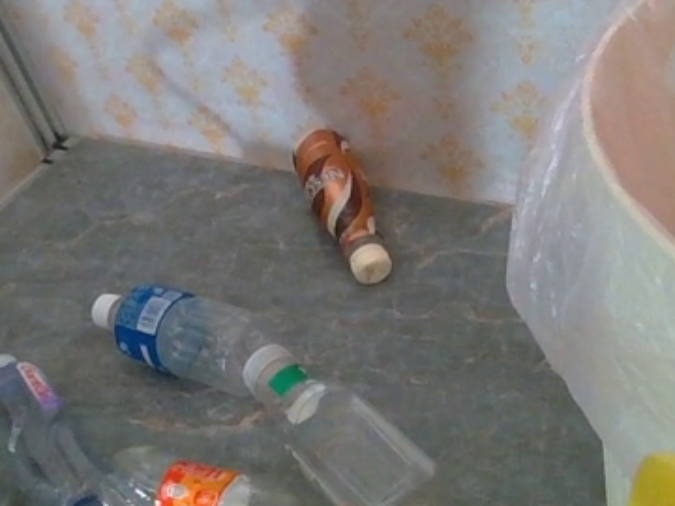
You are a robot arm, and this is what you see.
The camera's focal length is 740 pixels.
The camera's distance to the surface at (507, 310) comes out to 581 mm.
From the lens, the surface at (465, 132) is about 642 mm away.
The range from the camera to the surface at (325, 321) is 607 mm.
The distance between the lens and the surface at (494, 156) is 647 mm.
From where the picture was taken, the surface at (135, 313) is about 565 mm away.
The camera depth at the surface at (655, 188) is 303 mm.
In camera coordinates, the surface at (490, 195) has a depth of 679 mm.
